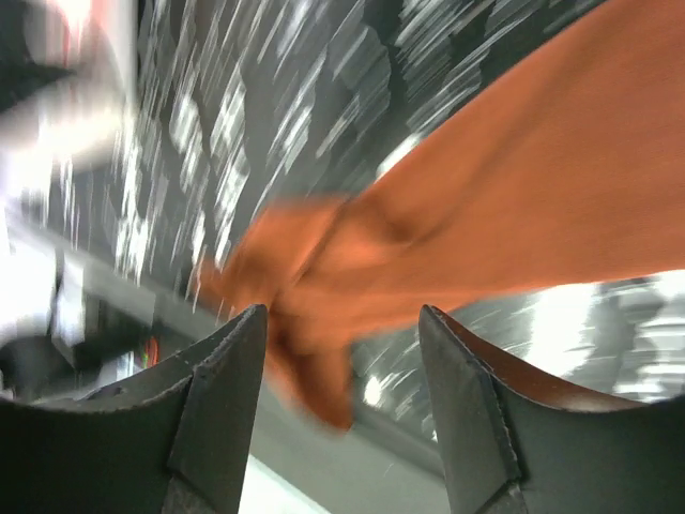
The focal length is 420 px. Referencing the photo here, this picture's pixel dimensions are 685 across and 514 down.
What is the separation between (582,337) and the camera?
0.260m

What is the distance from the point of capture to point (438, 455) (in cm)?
33.4

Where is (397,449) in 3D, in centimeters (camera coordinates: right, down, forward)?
(4.3, 15.9, 35.3)

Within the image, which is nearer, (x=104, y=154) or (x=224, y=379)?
(x=224, y=379)

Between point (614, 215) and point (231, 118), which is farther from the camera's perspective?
point (231, 118)

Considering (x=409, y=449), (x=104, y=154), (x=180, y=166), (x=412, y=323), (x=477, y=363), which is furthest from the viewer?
(x=104, y=154)

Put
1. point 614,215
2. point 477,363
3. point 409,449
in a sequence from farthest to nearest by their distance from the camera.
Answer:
point 409,449 > point 614,215 > point 477,363

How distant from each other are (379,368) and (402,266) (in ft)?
0.328

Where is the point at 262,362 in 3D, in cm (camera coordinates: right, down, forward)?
(-2.9, 3.5, 14.4)

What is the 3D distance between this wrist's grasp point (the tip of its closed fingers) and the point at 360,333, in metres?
0.189

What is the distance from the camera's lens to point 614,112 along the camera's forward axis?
21.8 cm

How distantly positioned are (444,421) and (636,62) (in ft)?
0.701

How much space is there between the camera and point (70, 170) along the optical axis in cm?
50.0

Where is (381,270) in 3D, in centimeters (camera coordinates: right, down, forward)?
(2.5, 0.6, 29.8)

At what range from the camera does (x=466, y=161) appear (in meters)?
0.262

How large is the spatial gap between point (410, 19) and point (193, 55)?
0.655ft

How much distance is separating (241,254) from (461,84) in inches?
8.50

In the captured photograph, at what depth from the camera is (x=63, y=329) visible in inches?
23.62

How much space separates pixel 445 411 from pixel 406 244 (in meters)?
0.183

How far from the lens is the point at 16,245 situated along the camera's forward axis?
2.020ft

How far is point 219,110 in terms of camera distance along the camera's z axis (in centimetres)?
36.0

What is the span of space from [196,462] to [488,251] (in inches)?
8.75

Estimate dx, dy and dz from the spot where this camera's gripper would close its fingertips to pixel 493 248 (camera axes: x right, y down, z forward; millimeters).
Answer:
(94, -27, 112)

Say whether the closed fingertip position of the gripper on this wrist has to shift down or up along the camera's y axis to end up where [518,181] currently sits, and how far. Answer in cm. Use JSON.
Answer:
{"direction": "up", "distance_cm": 6.7}

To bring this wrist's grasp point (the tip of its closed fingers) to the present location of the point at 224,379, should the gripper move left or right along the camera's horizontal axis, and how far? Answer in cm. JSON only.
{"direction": "left", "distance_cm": 2.7}

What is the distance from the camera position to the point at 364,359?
34.8 centimetres

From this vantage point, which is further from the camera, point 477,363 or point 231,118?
point 231,118
